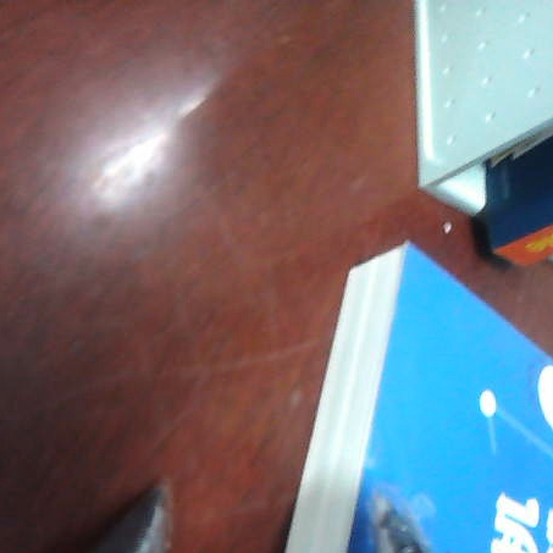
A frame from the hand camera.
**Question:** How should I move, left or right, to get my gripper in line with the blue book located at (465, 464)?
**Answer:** Confirmed: right.

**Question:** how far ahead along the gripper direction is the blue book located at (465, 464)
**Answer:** About 2.6 cm along the axis.

